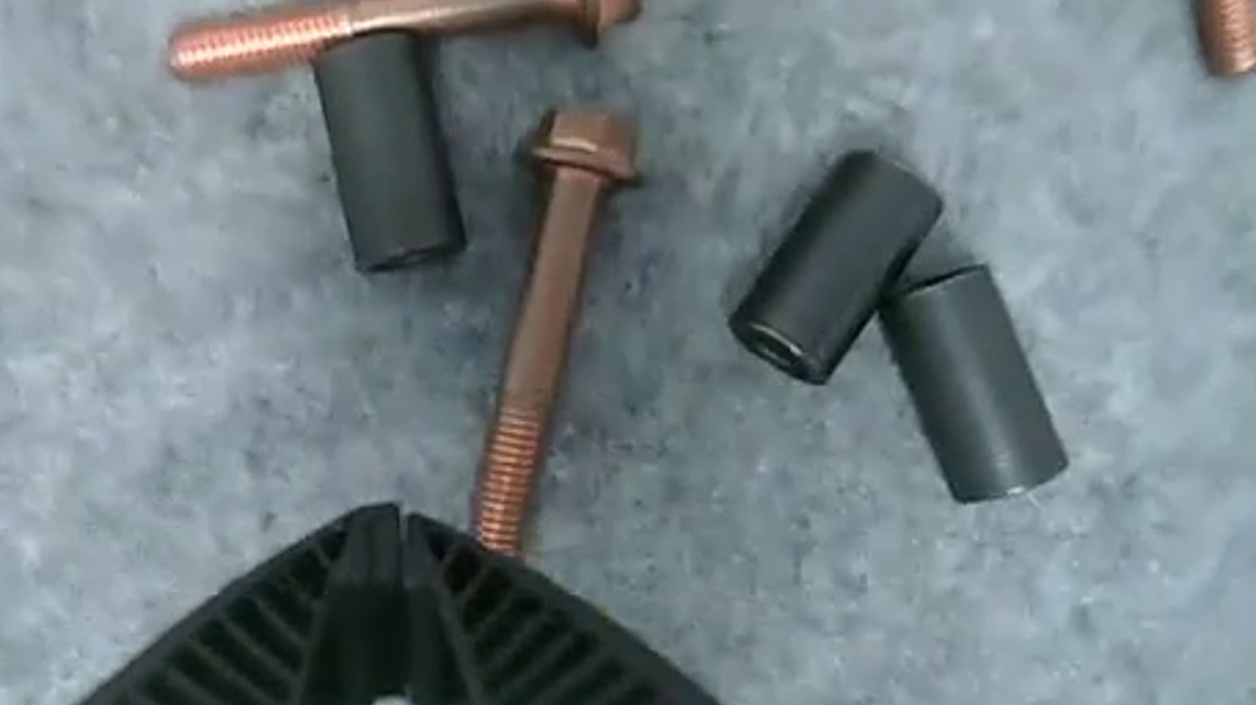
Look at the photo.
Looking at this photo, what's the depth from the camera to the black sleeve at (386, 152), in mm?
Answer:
168 millimetres.
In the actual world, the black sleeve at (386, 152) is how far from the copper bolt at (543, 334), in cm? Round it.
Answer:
3 centimetres.
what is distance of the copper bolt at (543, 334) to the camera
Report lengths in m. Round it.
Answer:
0.17 metres.
